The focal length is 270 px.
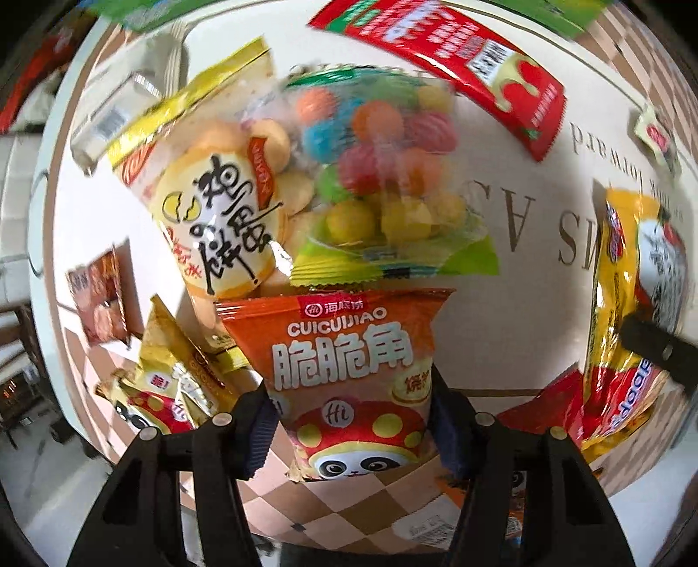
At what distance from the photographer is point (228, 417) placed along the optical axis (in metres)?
0.070

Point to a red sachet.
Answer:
(458, 56)

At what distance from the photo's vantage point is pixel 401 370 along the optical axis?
8.3 centimetres

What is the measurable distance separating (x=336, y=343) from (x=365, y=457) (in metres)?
0.043

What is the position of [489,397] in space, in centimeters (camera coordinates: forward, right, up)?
(14.6, 9.2, -6.7)

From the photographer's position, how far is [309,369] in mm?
83

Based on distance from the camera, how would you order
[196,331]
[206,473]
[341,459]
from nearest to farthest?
[206,473]
[341,459]
[196,331]

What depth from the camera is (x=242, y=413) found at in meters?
0.074

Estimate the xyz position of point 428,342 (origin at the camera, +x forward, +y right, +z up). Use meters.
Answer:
(0.086, 0.027, -0.016)

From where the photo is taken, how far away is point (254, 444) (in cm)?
6.7

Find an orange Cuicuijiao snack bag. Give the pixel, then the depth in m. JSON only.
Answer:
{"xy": [349, 376], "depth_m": 0.083}

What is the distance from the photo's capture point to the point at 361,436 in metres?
0.081

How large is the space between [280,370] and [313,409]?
1.7cm

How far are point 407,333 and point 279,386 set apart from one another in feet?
0.151

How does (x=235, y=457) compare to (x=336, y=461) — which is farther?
(x=336, y=461)

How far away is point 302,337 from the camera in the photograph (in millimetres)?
86

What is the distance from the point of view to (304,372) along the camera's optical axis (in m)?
0.083

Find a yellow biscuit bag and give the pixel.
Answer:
(209, 199)

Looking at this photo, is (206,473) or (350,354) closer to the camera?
(206,473)

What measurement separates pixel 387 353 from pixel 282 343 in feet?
0.113
